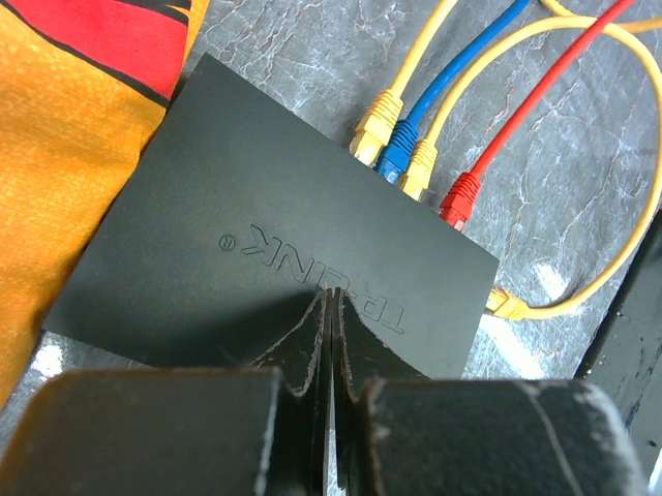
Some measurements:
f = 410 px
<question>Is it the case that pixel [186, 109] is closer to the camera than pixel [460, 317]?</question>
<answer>yes</answer>
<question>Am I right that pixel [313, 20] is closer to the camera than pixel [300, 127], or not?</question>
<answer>no</answer>
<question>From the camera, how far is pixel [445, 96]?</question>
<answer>It's about 219 mm away.</answer>
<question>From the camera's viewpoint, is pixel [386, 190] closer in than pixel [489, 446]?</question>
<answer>no</answer>
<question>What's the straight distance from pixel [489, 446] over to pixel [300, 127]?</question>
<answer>Somewhere around 137 mm.</answer>
